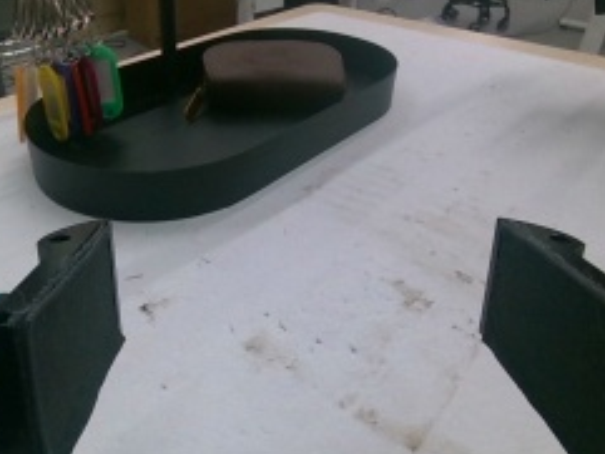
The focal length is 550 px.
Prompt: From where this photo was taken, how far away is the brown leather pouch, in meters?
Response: 0.392 meters

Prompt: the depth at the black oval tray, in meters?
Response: 0.269 meters

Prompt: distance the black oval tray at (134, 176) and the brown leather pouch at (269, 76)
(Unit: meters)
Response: 0.168 meters

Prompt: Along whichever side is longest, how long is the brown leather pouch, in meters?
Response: 0.101 meters

